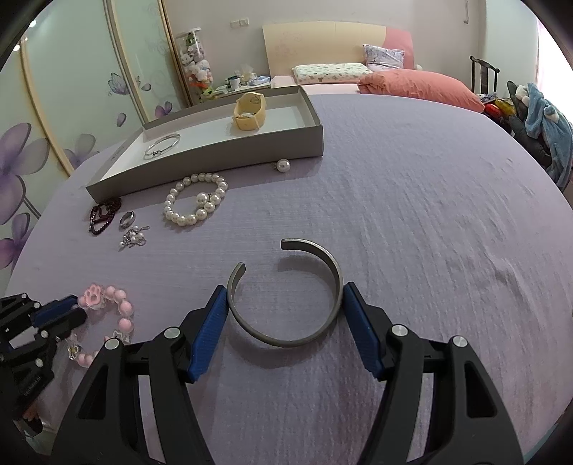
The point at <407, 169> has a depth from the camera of 19 cm.
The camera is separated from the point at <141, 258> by 16 cm.
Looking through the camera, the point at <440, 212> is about 15 cm away.
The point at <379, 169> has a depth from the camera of 20 cm.
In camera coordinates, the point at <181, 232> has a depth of 17 cm.
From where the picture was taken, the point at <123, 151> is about 30 cm away.
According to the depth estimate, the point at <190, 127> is 34 cm from the camera.
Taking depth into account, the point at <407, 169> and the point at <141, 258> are 26 cm apart.
